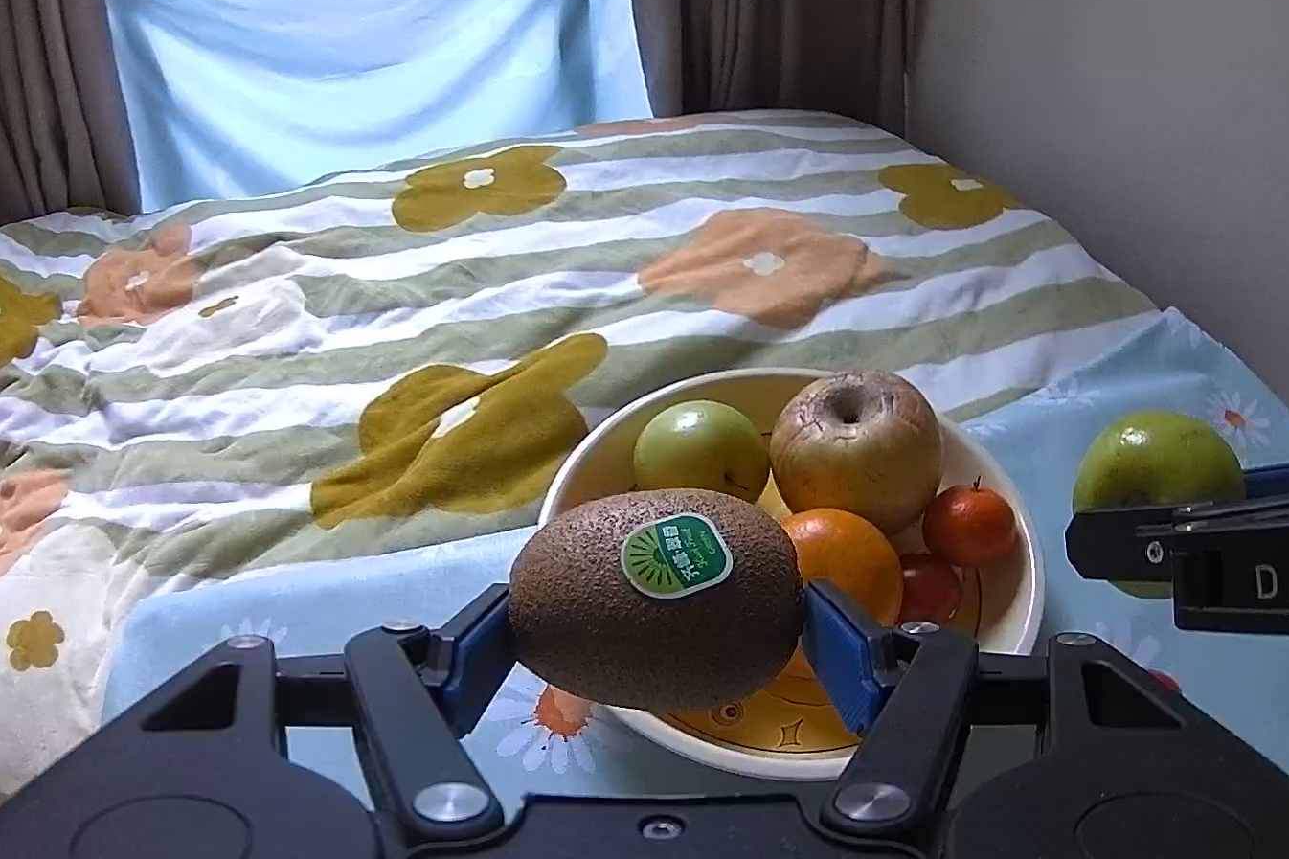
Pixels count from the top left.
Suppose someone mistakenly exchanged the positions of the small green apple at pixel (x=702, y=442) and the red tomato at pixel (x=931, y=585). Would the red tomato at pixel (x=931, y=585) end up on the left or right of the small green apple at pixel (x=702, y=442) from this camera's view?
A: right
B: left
B
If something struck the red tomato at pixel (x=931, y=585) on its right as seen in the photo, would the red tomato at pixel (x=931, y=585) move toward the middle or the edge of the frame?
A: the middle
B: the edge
A
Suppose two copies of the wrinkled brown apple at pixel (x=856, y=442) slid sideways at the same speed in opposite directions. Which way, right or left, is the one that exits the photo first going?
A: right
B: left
A
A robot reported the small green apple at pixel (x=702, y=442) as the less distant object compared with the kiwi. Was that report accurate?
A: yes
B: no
B
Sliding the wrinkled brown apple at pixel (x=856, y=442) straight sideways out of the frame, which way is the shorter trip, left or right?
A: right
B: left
A
